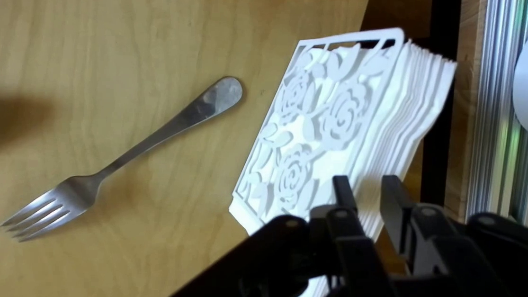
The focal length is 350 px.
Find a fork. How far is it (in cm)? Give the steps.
Pixel: (68, 200)
Edge pixels: (14, 235), (241, 87)
Apparent size = √((241 - 14)² + (235 - 87)²) = 271 px
True size ≈ 20.8 cm
Distance = focal length · true size / apparent size = 350 · 20.8 / 271 = 26.9 cm
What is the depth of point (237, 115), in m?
0.310
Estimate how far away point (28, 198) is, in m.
0.264
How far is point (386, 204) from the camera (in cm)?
16.3
